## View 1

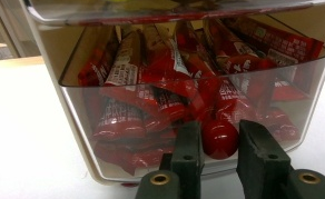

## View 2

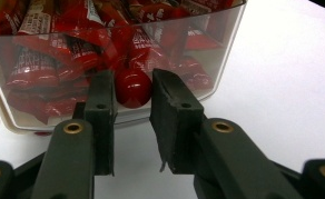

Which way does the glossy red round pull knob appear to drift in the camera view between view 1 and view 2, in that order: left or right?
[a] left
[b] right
[a] left
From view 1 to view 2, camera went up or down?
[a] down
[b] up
[a] down
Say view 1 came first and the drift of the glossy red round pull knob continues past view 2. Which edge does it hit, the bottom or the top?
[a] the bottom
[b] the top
[b] the top
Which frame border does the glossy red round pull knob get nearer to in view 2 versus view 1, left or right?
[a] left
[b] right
[a] left
